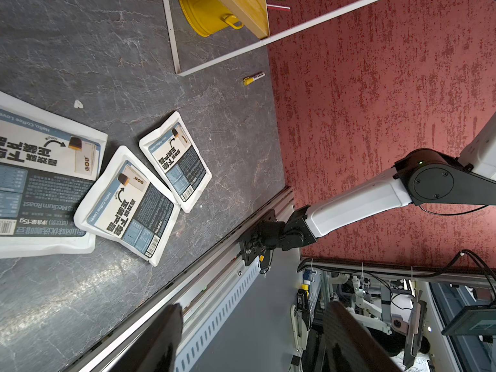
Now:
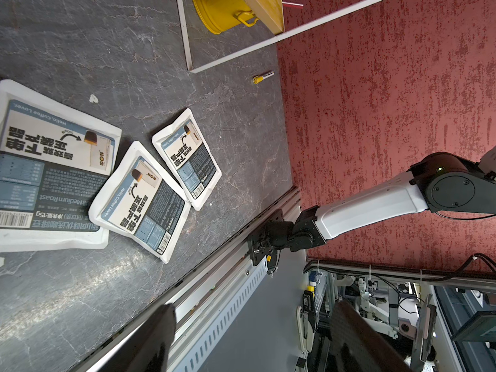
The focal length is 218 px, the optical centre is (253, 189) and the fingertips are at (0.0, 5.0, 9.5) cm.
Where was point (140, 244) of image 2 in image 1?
[127, 248]
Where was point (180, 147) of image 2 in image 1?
[168, 151]
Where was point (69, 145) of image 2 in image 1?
[53, 151]
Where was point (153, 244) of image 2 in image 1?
[142, 248]
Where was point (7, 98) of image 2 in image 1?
out of view
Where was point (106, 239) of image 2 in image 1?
[93, 244]
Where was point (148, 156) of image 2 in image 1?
[135, 160]
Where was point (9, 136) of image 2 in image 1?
out of view
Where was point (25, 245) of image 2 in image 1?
[9, 252]
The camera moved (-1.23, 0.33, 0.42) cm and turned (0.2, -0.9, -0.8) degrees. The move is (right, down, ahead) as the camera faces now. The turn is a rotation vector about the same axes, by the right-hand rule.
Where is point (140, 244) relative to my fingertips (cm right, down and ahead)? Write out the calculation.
In image 1: (127, 248)
Lens distortion: small
Without the rotation = (127, 248) rotated by (-0.2, 0.9, 0.8) degrees = (131, 247)
Disparity in x = 131 - 140 = -9 px, too small to triangulate
Depth ~ 24.9 cm
Right of the camera ~ -13.0 cm
Down from the camera ~ 5.8 cm
Offset = (right, down, depth) - fingertips = (-13.0, 5.8, 24.9) - (0.0, 5.0, 9.5) = (-13.0, 0.8, 15.4) cm
If I closed now, would that point be between the fingertips? no
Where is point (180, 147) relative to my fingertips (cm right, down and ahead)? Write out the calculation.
In image 1: (168, 151)
Lens distortion: small
Without the rotation = (168, 151) rotated by (-0.2, 0.9, 0.8) degrees = (172, 151)
Disparity in x = 172 - 180 = -8 px, too small to triangulate
Depth ~ 31.6 cm
Right of the camera ~ -10.7 cm
Down from the camera ~ -5.7 cm
Offset = (right, down, depth) - fingertips = (-10.7, -5.7, 31.6) - (0.0, 5.0, 9.5) = (-10.7, -10.7, 22.1) cm
If I closed now, would that point be between the fingertips? no
